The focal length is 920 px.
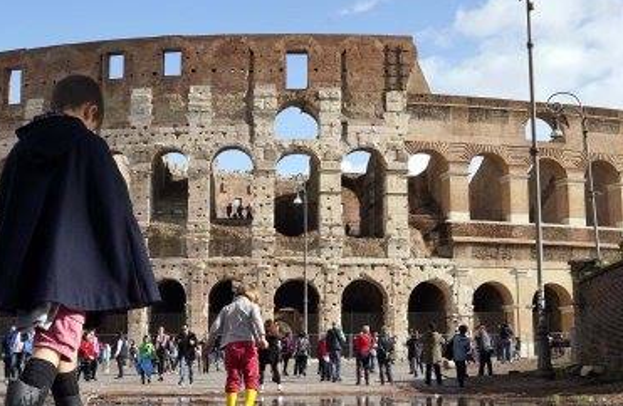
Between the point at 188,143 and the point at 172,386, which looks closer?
the point at 172,386

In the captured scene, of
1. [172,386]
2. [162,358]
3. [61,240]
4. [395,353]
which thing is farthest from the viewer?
[395,353]

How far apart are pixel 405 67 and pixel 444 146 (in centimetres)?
313

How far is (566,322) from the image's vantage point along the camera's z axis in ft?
109

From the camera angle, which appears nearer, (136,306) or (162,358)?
(136,306)

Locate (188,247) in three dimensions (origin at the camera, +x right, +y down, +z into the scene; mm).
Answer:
(-4209, 1531, 31478)

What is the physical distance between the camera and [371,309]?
35.3 meters

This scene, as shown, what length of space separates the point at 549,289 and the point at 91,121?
31.0 metres

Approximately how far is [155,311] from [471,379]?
53.5ft

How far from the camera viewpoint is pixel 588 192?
34432 mm

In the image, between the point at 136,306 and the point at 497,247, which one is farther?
the point at 497,247

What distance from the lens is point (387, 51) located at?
109 feet

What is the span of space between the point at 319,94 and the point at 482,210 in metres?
8.19

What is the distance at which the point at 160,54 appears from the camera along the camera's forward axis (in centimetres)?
3281

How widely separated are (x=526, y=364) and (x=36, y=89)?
1975 centimetres

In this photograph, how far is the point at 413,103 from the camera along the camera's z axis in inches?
1300

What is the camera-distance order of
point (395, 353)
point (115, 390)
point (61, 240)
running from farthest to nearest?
point (395, 353), point (115, 390), point (61, 240)

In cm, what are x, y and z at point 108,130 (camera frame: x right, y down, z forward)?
(-718, -257, 3258)

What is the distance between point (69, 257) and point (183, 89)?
96.3 feet

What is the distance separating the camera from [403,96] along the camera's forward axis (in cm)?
3291

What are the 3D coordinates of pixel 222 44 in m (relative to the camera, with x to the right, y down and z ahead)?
(-3.14, -5.56, 32.72)

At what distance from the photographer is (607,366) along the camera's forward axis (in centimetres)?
1672

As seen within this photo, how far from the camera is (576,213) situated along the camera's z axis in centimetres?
3331
